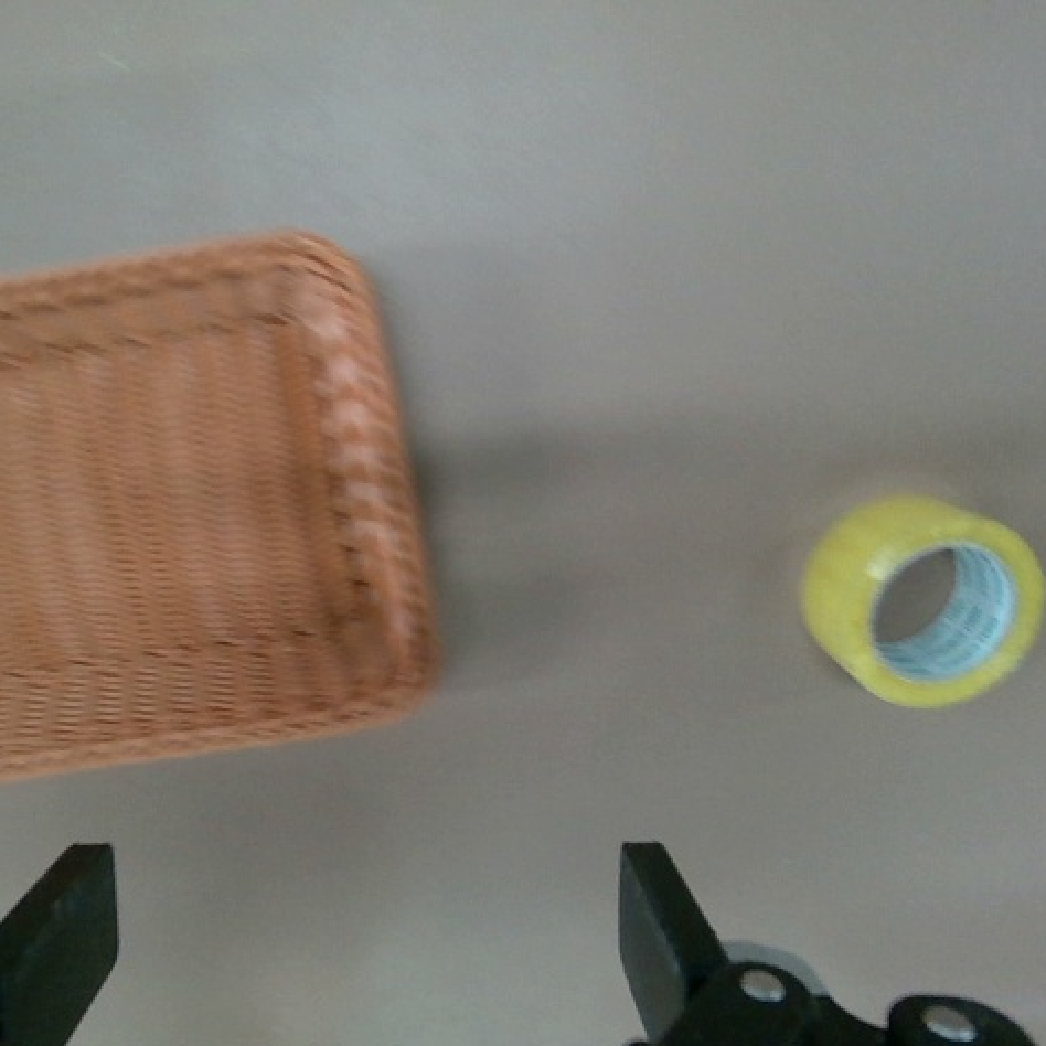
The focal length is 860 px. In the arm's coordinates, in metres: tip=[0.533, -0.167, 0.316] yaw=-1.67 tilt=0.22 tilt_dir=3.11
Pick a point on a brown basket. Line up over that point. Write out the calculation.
Brown basket: pixel (80, 517)
Going straight down, the gripper lands at: (392, 503)
Gap right in the image ≈ -0.171 m
Gap up in the image ≈ -0.018 m
Image right, in the arm's axes = (cos(yaw), sin(yaw)) = (cos(-1.67), sin(-1.67)) = (-0.099, -0.995)
Image up, in the arm's axes = (-sin(yaw), cos(yaw)) = (0.995, -0.099)
Move = gap right × image right + gap up × image up = -0.171 × (-0.099, -0.995) + (-0.018) × (0.995, -0.099) = (-0.001, 0.172) m
New position = tip + move = (0.533, -0.167) + (-0.001, 0.172) = (0.532, 0.005) m
Length of the move = √((-0.001)² + 0.172²) = 0.172 m
Lined up already (within 0.02 m)? 0.172 ≥ 0.02, so no
